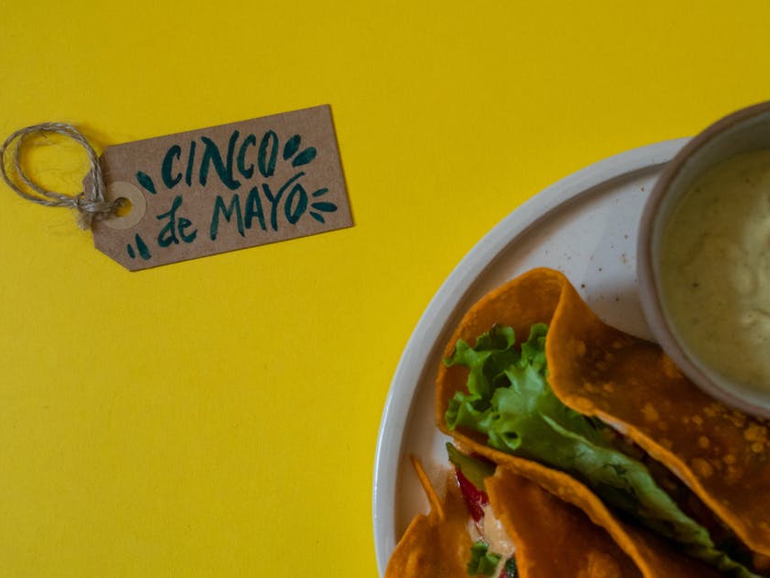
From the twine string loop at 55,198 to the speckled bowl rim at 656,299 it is twenty-one centimetres.
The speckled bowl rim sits twenty-four centimetres from the camera.
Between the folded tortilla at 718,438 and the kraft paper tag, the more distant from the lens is the kraft paper tag.
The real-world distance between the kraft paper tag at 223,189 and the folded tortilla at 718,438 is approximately eighteen centimetres.
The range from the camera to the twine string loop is thirty-four centimetres.
